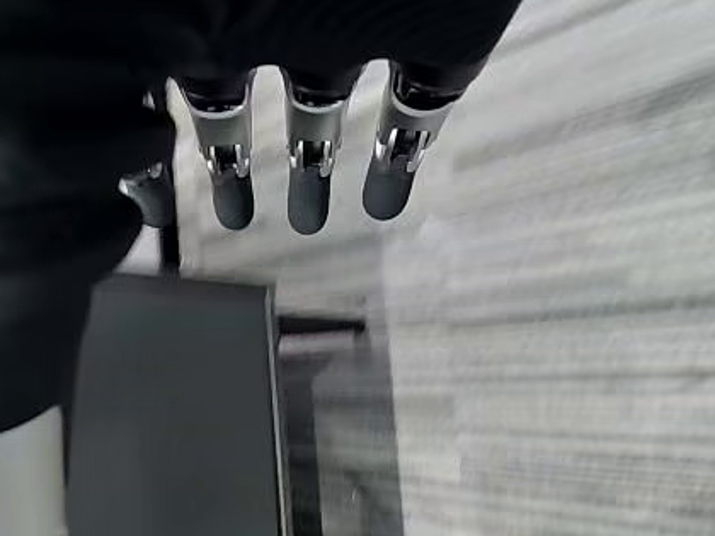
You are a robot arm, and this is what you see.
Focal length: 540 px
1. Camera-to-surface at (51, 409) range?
2.7 inches.
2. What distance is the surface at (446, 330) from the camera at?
29.2 inches.
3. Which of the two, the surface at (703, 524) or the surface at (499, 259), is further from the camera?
The surface at (499, 259).
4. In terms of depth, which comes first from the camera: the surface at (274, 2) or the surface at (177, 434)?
The surface at (274, 2).
